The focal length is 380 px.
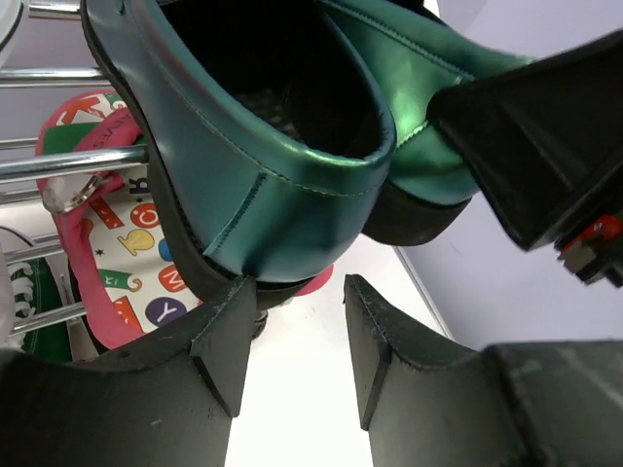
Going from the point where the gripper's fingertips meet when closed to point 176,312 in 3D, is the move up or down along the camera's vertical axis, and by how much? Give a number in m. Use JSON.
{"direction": "down", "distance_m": 0.037}

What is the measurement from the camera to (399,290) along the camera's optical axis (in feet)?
2.176

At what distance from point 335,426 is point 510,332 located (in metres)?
0.310

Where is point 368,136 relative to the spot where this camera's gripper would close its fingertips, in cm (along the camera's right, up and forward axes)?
(2.8, 5.8, 0.7)

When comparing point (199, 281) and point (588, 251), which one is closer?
point (588, 251)

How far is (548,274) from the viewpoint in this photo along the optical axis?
1.732ft

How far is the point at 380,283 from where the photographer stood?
0.655m

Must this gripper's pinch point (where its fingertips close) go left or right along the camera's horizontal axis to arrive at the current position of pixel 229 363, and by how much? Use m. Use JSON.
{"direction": "left", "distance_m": 0.018}

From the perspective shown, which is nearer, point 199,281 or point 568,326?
point 199,281

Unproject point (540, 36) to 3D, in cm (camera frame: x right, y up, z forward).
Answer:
(28.9, 25.9, 48.1)

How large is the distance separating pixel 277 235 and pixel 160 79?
0.068 m

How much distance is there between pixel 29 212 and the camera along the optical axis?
1.617 feet

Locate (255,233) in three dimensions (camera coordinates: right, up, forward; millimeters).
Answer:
(-21, 2, 133)

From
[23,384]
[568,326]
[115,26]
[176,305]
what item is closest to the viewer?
[23,384]

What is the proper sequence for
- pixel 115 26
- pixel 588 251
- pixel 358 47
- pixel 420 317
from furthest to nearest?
pixel 420 317 → pixel 358 47 → pixel 115 26 → pixel 588 251

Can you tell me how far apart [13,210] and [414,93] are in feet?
1.770

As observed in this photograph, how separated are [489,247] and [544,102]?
1.713 feet

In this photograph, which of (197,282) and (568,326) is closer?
(197,282)

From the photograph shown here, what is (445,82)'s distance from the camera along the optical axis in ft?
0.514

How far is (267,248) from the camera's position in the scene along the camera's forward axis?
0.451ft

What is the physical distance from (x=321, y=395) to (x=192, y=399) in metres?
0.474

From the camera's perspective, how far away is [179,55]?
0.383 feet

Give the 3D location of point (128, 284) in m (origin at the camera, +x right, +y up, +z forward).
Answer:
(-0.131, -0.032, 0.266)

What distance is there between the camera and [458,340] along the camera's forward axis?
674 millimetres

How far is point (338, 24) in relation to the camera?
6.99 inches

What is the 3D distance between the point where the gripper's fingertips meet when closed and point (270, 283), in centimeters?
1.7

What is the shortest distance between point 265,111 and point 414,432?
0.180 m
